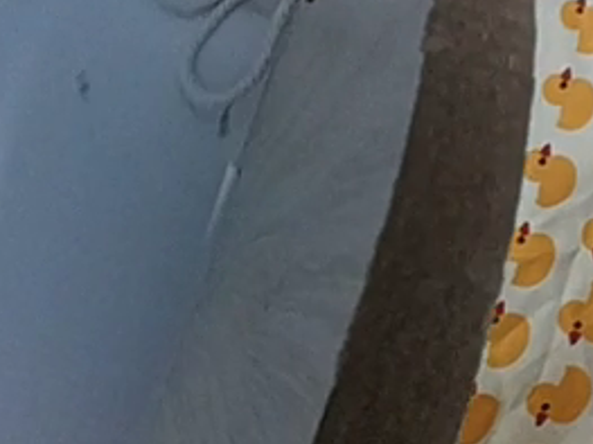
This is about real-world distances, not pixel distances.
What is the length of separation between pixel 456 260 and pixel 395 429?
0.047ft

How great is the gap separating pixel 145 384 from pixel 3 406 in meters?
0.061

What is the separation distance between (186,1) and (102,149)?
0.075m

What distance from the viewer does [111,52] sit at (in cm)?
31.5

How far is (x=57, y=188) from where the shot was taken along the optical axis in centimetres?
30.9

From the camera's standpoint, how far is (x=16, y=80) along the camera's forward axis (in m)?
0.308

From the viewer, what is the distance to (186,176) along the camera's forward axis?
0.318m

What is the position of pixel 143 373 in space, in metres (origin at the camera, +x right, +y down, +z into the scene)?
(-0.062, 0.063, 0.311)

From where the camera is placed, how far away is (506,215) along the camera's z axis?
0.212 feet

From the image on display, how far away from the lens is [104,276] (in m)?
0.310

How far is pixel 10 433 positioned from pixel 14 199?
9.9cm

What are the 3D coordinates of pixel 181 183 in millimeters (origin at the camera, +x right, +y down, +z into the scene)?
(-48, -16, 317)

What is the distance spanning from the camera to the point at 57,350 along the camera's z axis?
30.5cm

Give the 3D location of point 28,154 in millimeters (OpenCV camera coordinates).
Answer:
(-111, -27, 307)

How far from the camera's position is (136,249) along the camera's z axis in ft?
1.026

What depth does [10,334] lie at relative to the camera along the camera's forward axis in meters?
0.302
